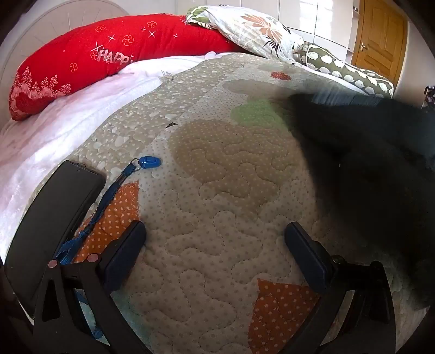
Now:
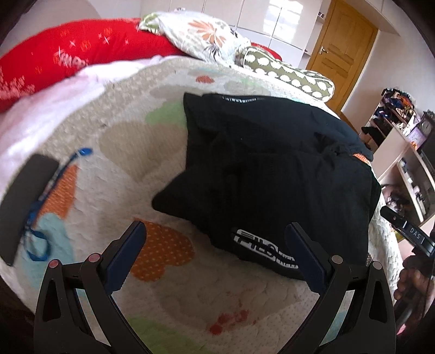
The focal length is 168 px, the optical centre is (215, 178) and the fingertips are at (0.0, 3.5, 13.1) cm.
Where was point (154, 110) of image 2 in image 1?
[239, 107]
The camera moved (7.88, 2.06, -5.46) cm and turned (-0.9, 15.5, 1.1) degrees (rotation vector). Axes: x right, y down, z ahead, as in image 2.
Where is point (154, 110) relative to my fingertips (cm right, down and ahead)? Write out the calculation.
Same point in image 1: (239, 107)
Lens distortion: too large to triangulate
Depth by eye ≈ 25.6 cm
Right of the camera ≈ -10.4 cm
Down from the camera ≈ -11.4 cm
Offset = (right, down, depth) - fingertips = (-10.4, -11.4, 25.6) - (0.0, 3.5, 13.1) = (-10.4, -14.9, 12.5) cm
Would closing now pinch that exact spot? no
